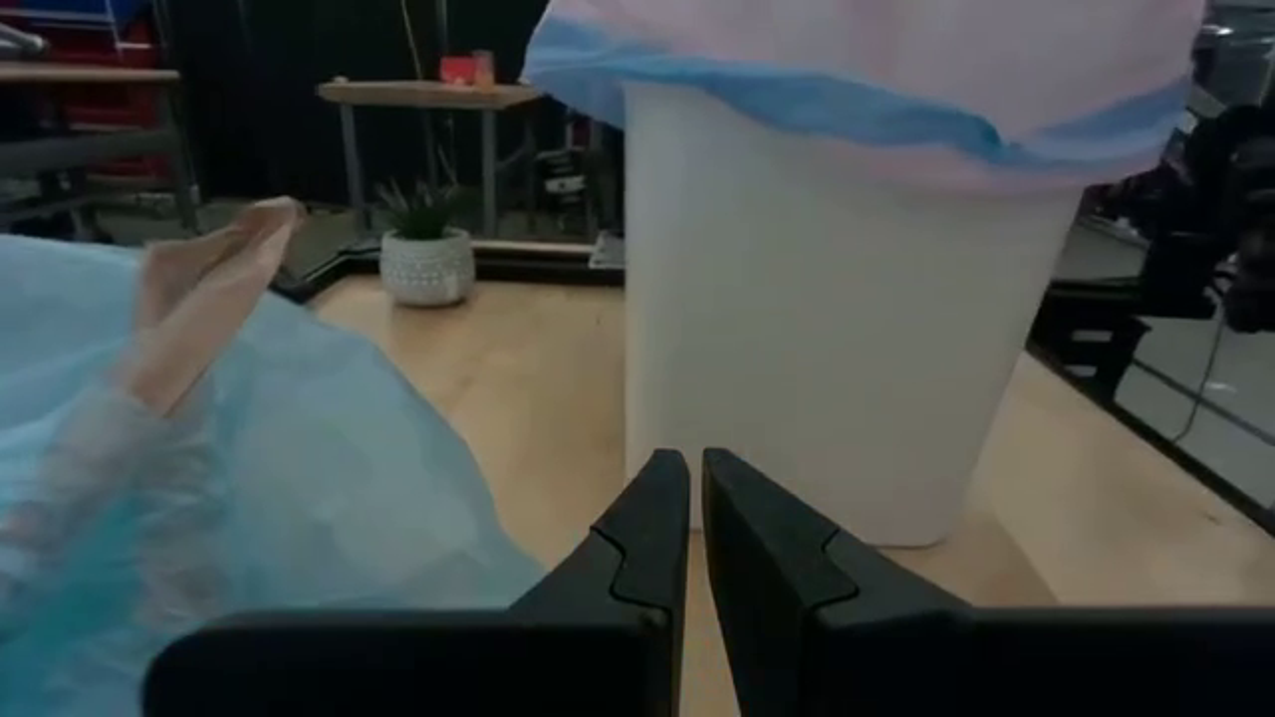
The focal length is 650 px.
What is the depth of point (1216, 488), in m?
0.410
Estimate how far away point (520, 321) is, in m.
0.638
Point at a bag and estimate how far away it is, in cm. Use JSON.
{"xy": [977, 96], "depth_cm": 23.8}
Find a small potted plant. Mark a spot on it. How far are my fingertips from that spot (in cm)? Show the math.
Where the fingertips would meet: pixel (701, 476), depth ≈ 11.0 cm
Small potted plant: pixel (427, 251), depth ≈ 64.1 cm
Forward = object depth − fingertip depth = 64.1 − 11.0 = 53.1 cm
Right of the fingertips ≈ -22.4 cm
Down from the fingertips ≈ -13.1 cm
Straight-line distance = √(forward² + right² + down²) = √(53.1² + (-22.4)² + (-13.1)²) = 59.1 cm
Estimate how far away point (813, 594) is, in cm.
6.1
